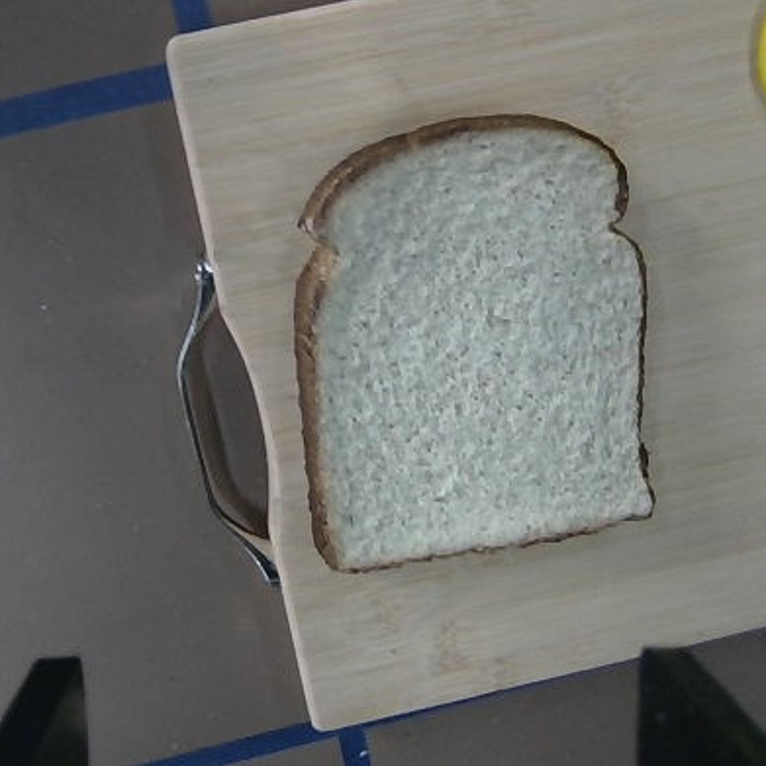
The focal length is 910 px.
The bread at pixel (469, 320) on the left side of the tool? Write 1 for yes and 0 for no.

0

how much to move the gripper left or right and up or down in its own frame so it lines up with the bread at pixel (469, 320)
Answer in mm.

right by 41; up by 53

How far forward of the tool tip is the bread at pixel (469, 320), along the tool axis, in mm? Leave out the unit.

114

